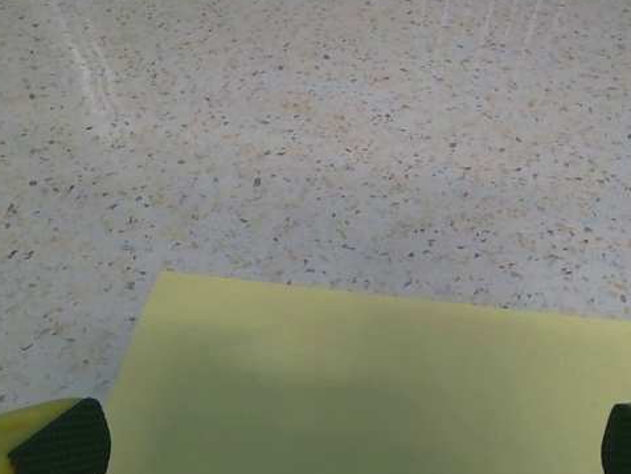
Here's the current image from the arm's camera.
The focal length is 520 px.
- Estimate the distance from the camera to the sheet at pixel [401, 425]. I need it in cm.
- About 16.3 cm
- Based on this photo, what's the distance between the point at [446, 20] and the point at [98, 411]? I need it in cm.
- About 31.1 cm
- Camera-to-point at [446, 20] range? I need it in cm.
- About 32.4 cm
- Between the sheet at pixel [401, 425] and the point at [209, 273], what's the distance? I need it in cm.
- About 9.2 cm
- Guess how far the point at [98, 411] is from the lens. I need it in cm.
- About 9.4 cm
